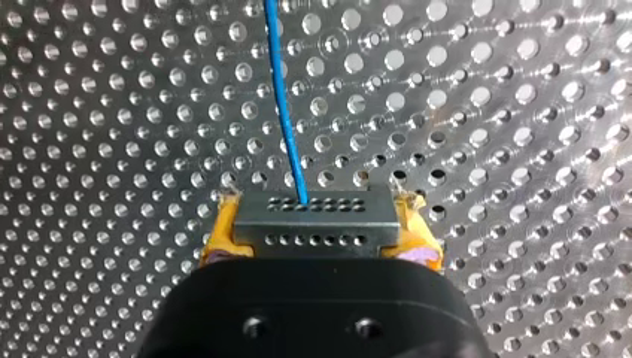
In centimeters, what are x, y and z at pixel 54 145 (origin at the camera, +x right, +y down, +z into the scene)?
(-16.8, -2.5, 29.0)

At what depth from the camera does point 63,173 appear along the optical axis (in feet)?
0.973

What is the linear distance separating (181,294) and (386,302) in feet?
0.121

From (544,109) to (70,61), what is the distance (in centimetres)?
26.1

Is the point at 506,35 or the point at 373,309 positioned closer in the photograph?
the point at 373,309

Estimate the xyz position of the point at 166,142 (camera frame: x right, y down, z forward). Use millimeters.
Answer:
(-89, -25, 269)

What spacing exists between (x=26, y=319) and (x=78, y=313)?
0.056 meters

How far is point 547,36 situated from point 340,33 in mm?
94

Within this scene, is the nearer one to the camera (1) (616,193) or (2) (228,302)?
(2) (228,302)

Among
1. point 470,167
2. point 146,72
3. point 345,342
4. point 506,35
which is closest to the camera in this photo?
point 345,342

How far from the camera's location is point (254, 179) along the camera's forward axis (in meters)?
0.263

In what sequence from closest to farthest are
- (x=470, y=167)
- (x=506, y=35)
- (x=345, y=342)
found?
(x=345, y=342) < (x=506, y=35) < (x=470, y=167)

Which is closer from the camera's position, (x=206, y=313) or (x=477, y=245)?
(x=206, y=313)

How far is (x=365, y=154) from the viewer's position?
9.47 inches

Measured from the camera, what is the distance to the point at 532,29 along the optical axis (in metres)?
0.201

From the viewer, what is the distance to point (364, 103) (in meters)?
0.232

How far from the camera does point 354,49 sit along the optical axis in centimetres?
22.3

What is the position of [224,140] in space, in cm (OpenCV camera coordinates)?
(-5.2, -2.5, 25.9)

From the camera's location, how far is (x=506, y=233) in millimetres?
237

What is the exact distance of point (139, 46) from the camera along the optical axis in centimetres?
25.2

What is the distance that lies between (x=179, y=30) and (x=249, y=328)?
21.0 cm

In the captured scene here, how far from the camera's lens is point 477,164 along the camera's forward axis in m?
0.228

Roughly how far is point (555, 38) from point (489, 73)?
0.099ft
